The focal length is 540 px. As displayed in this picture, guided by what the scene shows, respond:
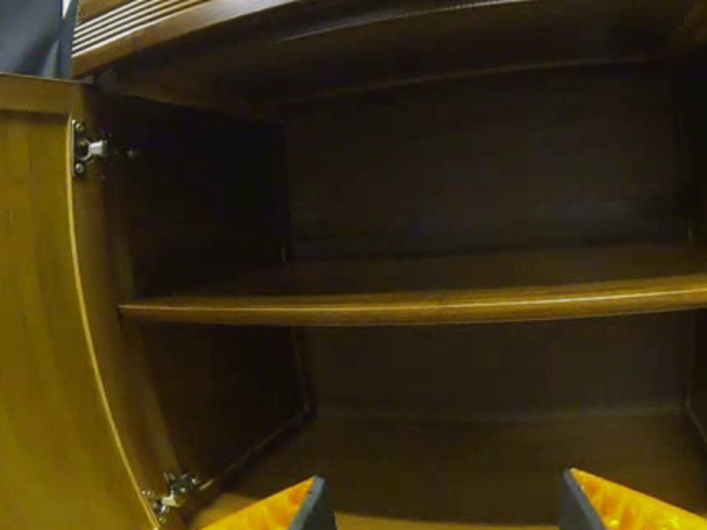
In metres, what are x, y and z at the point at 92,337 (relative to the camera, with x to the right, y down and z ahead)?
(-0.243, 0.077, 0.439)

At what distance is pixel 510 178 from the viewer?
671 millimetres

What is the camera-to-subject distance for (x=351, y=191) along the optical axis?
0.76 metres

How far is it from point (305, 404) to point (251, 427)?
162 mm

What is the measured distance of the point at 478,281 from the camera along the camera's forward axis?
42.3 cm

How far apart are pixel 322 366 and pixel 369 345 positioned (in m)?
0.10

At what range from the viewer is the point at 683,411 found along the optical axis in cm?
62.3

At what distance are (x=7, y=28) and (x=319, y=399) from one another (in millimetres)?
1235

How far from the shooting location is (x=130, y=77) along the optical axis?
427 mm

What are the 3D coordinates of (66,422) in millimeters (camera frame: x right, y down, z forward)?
(-263, 162, 403)

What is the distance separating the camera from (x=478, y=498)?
54.3 cm

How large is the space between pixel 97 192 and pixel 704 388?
72.2 cm

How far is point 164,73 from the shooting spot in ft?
1.41

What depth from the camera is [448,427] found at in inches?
29.56

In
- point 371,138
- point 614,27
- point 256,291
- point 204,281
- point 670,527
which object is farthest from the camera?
point 371,138

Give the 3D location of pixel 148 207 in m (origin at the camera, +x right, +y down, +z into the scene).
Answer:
(-0.217, -0.065, 0.517)

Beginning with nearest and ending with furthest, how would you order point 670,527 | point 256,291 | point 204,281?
point 670,527, point 256,291, point 204,281

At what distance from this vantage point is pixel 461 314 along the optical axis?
0.34m

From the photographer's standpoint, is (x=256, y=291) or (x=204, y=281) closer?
(x=256, y=291)

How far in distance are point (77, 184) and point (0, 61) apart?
97.2 cm

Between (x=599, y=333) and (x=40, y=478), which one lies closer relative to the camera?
(x=40, y=478)

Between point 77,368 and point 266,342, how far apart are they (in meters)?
0.33

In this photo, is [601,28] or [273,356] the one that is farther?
[273,356]
